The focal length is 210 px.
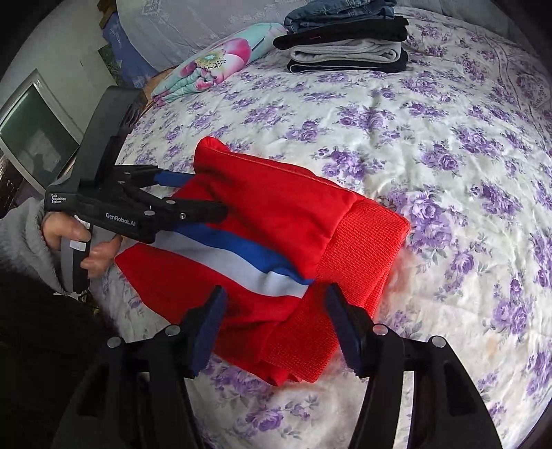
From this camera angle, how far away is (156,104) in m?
0.66

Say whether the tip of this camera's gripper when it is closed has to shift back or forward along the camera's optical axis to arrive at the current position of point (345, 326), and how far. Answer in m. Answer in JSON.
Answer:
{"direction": "back", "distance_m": 0.047}

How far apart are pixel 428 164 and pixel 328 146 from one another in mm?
106

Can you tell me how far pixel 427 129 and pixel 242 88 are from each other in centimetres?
40.9

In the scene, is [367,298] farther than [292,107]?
No

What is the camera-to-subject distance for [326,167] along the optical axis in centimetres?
19.1

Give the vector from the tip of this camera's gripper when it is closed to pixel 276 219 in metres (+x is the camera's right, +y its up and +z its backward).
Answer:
(-0.002, 0.046, -0.007)

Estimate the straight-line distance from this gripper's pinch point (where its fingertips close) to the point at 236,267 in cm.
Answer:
3.1

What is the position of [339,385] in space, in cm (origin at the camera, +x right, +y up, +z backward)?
(3.7, -8.8, -9.8)

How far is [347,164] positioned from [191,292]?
17.1 cm

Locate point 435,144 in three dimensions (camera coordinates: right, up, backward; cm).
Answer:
(17.0, 9.8, -16.7)

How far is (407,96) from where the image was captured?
0.727ft

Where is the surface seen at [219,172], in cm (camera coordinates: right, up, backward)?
(-5.2, 5.6, -18.1)

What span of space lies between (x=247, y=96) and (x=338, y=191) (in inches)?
14.32

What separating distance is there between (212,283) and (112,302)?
185 mm

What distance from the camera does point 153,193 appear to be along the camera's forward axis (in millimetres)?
275

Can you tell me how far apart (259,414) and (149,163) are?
1.431 feet

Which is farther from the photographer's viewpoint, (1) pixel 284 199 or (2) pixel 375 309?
(1) pixel 284 199

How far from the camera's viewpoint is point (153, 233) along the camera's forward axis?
0.12m

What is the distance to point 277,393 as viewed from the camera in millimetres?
104

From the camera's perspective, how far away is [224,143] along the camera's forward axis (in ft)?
0.93

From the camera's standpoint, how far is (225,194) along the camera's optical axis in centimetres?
16.6

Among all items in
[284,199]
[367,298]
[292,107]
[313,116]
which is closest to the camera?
[367,298]

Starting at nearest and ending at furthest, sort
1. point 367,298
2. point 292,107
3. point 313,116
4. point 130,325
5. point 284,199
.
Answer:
1. point 367,298
2. point 284,199
3. point 130,325
4. point 313,116
5. point 292,107

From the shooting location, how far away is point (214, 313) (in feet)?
0.30

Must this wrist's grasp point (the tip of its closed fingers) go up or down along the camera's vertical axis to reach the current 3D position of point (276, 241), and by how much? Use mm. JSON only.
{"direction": "up", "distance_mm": 32}
